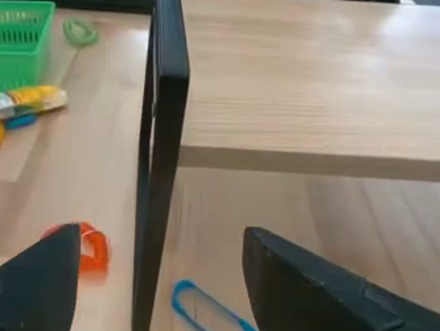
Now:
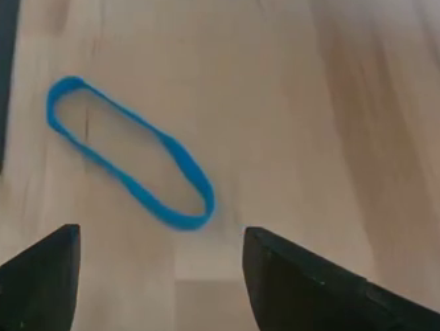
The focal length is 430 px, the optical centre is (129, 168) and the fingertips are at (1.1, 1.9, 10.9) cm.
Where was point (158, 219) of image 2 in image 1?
out of view
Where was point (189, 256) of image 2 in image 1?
out of view
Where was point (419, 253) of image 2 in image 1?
out of view
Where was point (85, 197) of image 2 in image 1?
out of view
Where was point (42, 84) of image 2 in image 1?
[167, 282]
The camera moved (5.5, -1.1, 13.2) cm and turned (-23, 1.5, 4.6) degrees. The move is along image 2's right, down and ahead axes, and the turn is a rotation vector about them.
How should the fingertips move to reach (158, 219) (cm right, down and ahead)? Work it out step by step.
Match in image 1: out of view, so can't triangulate
Depth ~ 14.9 cm
Right of the camera = (x - centre x) * depth / focal length = (158 - 129) * 14.9 / 430 = 1.0 cm
Down from the camera = (y - centre y) * depth / focal length = (219 - 168) * 14.9 / 430 = 1.8 cm
From the fingertips = (right, down, depth) - fingertips = (1.0, 1.8, 14.9) - (1.1, 1.9, 10.9) = (-0.1, -0.1, 4.0) cm
Would the fingertips close on that exact spot? no
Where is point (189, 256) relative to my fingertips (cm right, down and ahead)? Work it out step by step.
Match in image 1: out of view, so can't triangulate
Depth ~ 14.3 cm
Right of the camera = (x - centre x) * depth / focal length = (189 - 129) * 14.3 / 430 = 2.0 cm
Down from the camera = (y - centre y) * depth / focal length = (256 - 168) * 14.3 / 430 = 2.9 cm
From the fingertips = (right, down, depth) - fingertips = (2.0, 2.9, 14.3) - (1.1, 1.9, 10.9) = (0.9, 1.0, 3.4) cm
Would the fingertips close on that exact spot? no
